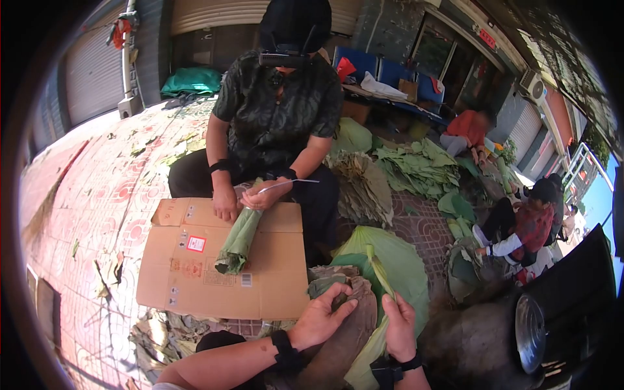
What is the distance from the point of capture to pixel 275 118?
53.5 cm

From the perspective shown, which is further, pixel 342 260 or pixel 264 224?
pixel 264 224

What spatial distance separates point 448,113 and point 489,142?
2.105ft

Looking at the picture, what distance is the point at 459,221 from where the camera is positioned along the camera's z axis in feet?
3.621

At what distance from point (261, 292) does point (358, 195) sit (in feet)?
2.348

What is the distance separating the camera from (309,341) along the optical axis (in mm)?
243

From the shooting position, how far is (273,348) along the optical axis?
22.0 centimetres

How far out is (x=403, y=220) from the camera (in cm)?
113.2

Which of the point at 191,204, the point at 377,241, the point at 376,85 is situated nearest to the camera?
the point at 191,204

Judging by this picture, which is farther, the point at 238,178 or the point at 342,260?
the point at 238,178

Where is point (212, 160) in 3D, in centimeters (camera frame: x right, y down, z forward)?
(-32.6, -14.7, 50.0)

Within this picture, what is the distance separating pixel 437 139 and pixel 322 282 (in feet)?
6.289

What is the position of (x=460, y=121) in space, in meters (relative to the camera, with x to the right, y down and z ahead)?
(1.170, -0.773, 1.298)

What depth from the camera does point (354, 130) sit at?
1.439 meters

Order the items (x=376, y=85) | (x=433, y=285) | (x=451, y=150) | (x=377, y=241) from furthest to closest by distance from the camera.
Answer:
(x=376, y=85)
(x=451, y=150)
(x=433, y=285)
(x=377, y=241)

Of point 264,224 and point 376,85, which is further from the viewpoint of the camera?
point 376,85

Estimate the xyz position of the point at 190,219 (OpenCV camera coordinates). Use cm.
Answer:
(-42.6, 2.6, 52.6)

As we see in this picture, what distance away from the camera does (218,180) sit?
49.9cm

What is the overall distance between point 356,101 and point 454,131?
90.3 cm

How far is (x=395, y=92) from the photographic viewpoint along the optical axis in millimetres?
1426

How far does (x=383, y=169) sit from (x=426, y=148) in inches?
13.99

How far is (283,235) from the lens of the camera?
1.885 feet

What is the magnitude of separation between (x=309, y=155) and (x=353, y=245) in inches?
14.14
